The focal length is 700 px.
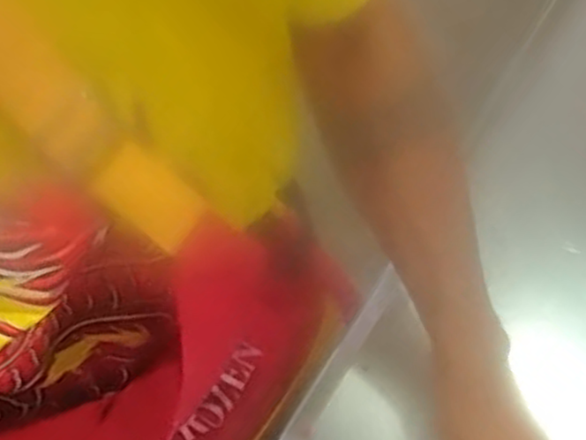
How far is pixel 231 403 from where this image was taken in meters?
0.469

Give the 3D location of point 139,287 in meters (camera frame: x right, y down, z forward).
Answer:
(-0.073, 0.036, 0.388)

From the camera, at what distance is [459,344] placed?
0.438 metres

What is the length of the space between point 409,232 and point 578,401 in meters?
0.250

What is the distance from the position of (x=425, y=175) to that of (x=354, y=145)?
0.150ft

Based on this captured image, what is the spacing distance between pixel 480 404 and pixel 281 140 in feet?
0.675

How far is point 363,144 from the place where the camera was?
0.419 meters

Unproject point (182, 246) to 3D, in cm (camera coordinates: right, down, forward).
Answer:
(-4.5, 1.3, 32.9)

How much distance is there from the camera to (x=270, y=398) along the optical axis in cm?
52.4

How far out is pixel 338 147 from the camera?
0.438 metres

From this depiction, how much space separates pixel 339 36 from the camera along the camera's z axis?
40.1 centimetres

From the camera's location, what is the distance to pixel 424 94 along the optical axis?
1.309 feet

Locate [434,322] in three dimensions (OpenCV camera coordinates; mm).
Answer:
(91, 66, 446)

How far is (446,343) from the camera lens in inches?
17.48

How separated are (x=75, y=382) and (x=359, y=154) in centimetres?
19.3

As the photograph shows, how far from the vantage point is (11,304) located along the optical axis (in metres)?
0.314

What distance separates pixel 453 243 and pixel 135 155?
20.0 centimetres

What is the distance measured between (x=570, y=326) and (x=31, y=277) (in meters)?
0.440
